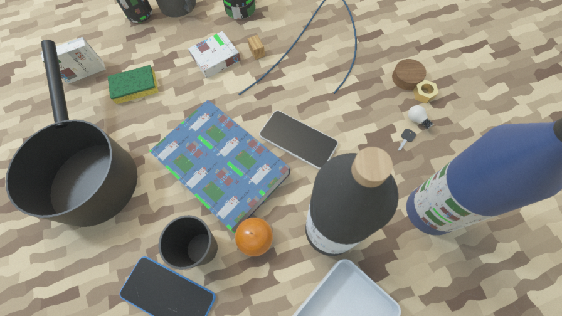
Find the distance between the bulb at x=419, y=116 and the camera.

58 cm.

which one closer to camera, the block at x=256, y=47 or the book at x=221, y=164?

The book.

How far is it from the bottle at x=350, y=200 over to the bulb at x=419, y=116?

38 cm.

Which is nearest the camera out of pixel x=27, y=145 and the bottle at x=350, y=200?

The bottle at x=350, y=200.

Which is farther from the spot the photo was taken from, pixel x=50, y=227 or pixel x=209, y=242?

Pixel x=50, y=227.

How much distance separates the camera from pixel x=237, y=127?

58 cm.

